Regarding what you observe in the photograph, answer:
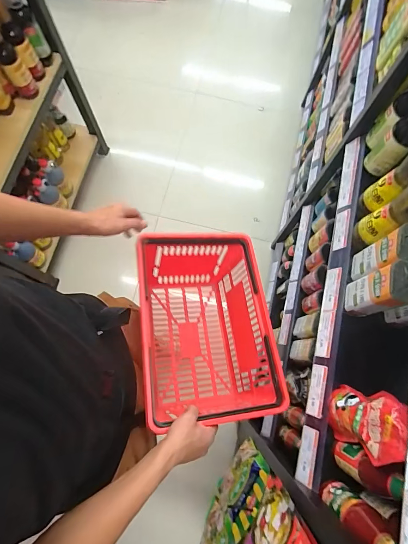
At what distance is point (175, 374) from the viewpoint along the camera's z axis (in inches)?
31.43

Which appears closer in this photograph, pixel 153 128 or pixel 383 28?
pixel 383 28

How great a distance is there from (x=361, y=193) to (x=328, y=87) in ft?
2.429

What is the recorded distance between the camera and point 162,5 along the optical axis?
165.0 centimetres

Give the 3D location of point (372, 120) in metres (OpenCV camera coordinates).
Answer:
(0.369, -0.333, 0.668)

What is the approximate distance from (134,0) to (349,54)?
1.362 meters

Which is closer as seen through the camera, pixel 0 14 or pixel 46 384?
pixel 46 384

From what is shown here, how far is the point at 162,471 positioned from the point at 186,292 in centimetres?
49.2

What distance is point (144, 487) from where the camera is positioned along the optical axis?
0.443 m

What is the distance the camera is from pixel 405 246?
1.528 ft

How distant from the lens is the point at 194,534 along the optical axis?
46.43 inches

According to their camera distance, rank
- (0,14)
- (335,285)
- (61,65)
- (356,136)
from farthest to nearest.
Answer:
(61,65) > (0,14) > (356,136) > (335,285)

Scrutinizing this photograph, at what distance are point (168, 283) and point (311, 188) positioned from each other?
0.561 metres

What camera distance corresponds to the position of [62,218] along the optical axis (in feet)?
1.725

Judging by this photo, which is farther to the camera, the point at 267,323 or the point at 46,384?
the point at 267,323

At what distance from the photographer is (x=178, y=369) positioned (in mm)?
806

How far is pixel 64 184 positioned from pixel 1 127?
0.315 metres

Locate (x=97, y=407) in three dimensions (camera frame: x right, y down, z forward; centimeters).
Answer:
(-14.1, 17.8, 40.0)

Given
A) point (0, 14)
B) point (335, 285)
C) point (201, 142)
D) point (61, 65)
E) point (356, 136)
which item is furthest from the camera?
point (201, 142)

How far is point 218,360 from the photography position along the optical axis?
83.8cm

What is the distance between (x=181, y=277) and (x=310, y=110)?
115.3 centimetres

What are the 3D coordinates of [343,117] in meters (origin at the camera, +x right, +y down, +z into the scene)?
(0.434, -0.478, 0.946)

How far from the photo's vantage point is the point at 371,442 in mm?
442
